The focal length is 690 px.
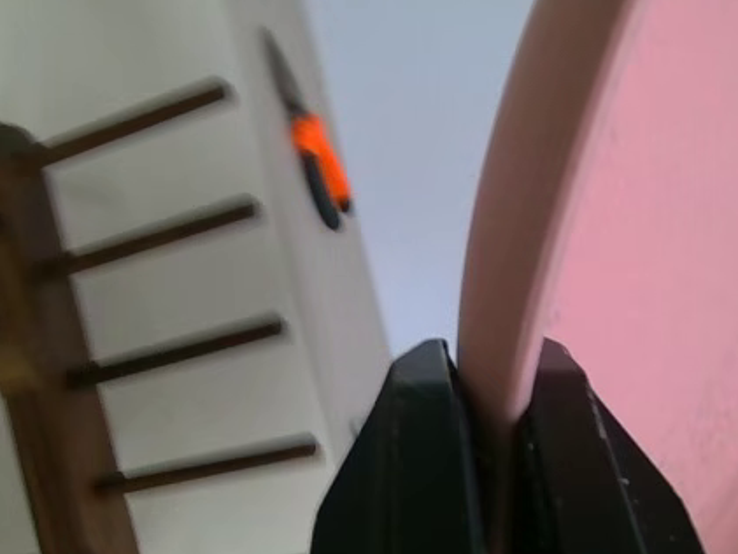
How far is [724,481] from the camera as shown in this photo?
191 millimetres

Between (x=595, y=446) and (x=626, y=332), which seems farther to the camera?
(x=626, y=332)

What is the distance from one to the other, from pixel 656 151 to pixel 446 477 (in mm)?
85

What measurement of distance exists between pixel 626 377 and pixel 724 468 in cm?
8.2

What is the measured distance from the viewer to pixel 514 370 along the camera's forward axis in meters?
0.070

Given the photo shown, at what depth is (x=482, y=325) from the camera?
2.91 inches

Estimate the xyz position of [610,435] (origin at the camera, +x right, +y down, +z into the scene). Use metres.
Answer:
(0.025, 0.016, 0.069)

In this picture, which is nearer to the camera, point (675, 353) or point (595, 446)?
point (595, 446)

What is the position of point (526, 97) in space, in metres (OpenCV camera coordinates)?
(0.016, -0.019, 0.073)

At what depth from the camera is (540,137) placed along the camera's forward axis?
6.9 cm

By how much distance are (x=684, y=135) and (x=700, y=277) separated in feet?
0.133

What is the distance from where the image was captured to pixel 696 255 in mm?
151

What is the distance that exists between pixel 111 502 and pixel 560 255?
0.176 meters

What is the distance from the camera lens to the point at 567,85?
6.7 centimetres

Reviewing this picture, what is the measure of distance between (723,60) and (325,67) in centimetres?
50.5

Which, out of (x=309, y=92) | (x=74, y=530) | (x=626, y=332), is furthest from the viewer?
(x=309, y=92)

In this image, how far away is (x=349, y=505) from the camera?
0.064 meters

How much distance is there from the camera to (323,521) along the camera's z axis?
6.4cm

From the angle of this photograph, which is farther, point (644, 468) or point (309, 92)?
point (309, 92)

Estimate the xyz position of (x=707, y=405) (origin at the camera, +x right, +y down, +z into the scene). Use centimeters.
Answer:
(9.0, 3.4, 17.9)

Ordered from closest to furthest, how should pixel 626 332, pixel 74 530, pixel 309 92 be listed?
pixel 626 332, pixel 74 530, pixel 309 92

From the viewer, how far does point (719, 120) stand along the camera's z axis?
0.465ft

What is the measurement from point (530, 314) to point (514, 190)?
0.013m
